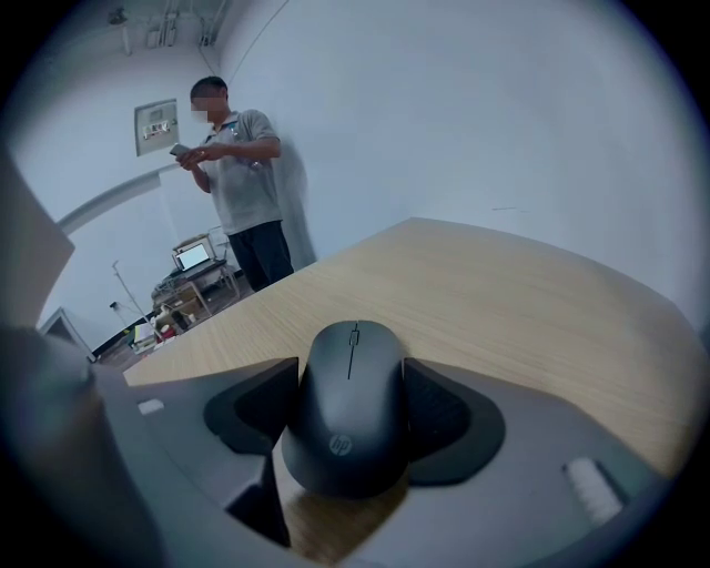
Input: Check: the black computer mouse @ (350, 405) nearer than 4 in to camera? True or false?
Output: True
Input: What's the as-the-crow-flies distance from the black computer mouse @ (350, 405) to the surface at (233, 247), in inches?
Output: Roughly 35.6 in.
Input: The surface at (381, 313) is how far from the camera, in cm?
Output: It's about 16.1 cm away.
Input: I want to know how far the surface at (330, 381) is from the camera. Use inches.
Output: Approximately 3.0 in.
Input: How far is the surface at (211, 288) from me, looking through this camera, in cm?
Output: The camera is 163.2 cm from the surface at (211, 288).
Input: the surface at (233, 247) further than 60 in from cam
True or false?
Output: False
